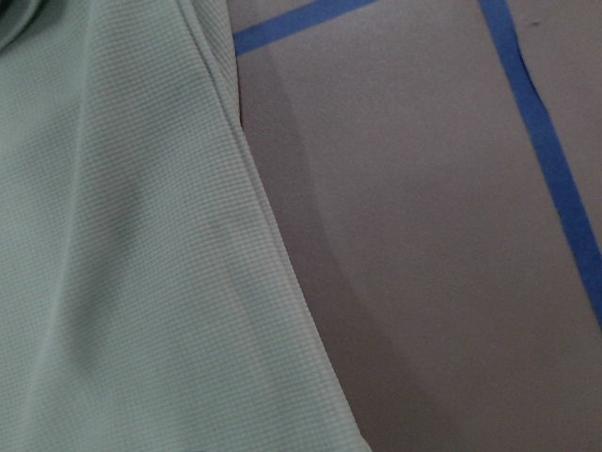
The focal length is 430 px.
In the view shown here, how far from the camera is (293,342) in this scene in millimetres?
169

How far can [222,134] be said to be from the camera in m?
0.181

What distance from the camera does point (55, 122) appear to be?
0.200 metres

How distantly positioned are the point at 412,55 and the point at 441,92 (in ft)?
0.066

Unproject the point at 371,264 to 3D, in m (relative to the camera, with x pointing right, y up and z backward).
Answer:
(0.028, -0.016, -0.178)

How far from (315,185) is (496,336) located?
0.094 meters

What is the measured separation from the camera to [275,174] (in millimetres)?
186

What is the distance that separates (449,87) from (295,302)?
10.7cm

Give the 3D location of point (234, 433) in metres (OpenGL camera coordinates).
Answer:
(-0.027, -0.083, -0.173)

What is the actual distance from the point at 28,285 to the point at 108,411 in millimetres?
67

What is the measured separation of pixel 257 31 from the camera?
0.624 feet

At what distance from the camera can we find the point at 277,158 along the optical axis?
18.6 cm

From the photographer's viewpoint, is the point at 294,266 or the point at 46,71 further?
the point at 46,71

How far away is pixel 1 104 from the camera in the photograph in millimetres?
206

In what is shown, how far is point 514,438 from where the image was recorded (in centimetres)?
16.7

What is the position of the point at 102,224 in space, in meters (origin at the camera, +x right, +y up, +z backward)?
(-0.084, 0.000, -0.183)

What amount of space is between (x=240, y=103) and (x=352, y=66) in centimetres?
5.0

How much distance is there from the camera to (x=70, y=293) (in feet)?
0.611

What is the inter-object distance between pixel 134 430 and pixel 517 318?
0.533 ft

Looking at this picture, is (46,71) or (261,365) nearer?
(261,365)

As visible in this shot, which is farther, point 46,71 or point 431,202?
point 46,71
